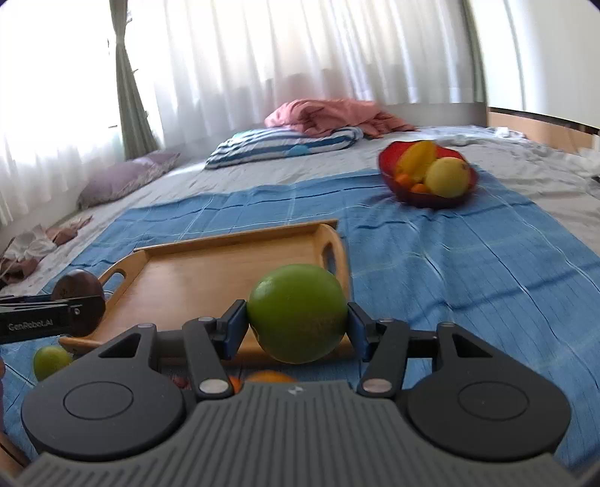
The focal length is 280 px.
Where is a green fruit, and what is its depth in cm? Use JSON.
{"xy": [296, 306], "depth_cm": 11.4}
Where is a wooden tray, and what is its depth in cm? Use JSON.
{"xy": [176, 283], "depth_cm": 38.3}
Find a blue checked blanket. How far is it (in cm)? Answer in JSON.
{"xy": [492, 266], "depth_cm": 29.3}
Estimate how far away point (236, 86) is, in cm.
156.3
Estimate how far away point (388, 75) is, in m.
1.45
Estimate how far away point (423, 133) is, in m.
1.22
